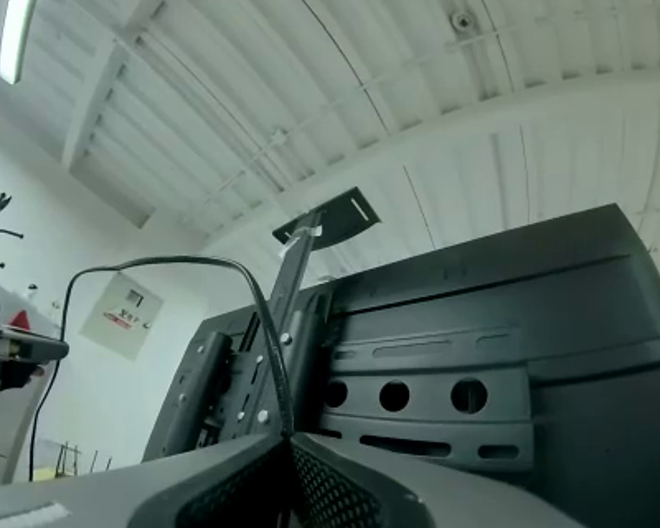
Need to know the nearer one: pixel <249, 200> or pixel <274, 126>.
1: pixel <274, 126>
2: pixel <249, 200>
1

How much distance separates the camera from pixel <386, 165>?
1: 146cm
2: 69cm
1

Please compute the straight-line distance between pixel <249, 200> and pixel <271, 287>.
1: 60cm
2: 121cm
2

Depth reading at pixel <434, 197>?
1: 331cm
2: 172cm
2

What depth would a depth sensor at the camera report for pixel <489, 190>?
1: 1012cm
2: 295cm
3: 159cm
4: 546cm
3

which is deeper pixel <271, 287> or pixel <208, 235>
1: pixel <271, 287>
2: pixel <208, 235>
1

